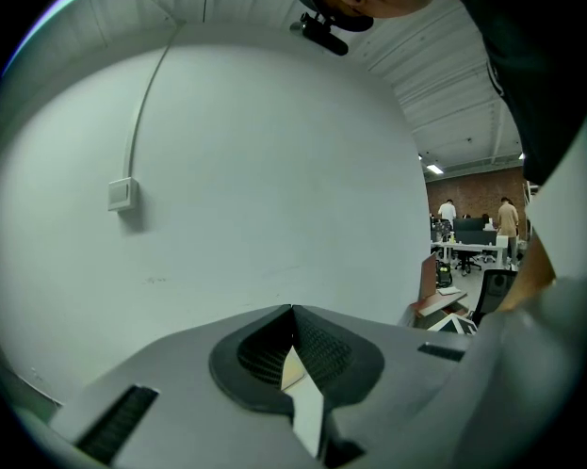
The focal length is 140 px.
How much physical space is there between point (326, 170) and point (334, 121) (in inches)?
11.53

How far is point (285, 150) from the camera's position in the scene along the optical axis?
465mm

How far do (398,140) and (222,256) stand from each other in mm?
1338

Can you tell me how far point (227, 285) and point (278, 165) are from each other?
1.374ft

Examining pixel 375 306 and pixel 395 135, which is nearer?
pixel 375 306

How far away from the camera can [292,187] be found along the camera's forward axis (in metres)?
0.474

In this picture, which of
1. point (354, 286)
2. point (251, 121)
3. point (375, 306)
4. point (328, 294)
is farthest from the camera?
point (375, 306)

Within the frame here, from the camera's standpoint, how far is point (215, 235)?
14.70 inches

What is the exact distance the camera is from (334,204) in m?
0.548

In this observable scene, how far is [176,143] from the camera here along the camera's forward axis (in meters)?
0.317

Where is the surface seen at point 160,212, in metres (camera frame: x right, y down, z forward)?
(-0.368, -0.063, 0.307)

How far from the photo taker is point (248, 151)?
41.1 cm

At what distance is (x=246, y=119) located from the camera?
40.5 centimetres

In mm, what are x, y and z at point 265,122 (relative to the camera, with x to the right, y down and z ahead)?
(-101, -404, 433)

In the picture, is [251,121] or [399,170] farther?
[399,170]

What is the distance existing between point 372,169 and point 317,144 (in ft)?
1.156

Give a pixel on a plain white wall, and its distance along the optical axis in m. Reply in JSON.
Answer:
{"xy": [272, 183], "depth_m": 0.445}

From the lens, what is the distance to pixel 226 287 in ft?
1.254
